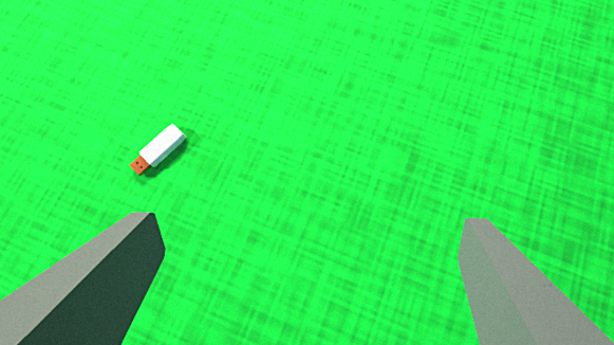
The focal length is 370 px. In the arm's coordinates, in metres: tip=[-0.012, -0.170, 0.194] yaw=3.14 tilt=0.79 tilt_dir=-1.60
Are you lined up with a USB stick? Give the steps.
USB stick: at (157, 149)
Where the gripper would land, going straight down: (331, 250)
Error right in the picture ≈ -0.142 m
Error up in the picture ≈ 0.076 m
Picture right, in the arm's axes = (cos(yaw), sin(yaw)) = (cos(3.14), sin(3.14)) = (-1.000, 0.002)
Picture up, in the arm's axes = (-sin(yaw), cos(yaw)) = (-0.002, -1.000)
Move = error right · picture right + error up · picture up = -0.142 · (-1.000, 0.002) + 0.076 · (-0.002, -1.000) = (0.142, -0.076) m
Goal = tip + move = (-0.012, -0.170) + (0.142, -0.076) = (0.130, -0.246) m
Distance to move = √(0.142² + (-0.076)²) = 0.161 m
Lined up (within 0.02 m)? 0.161 ≥ 0.02, so no
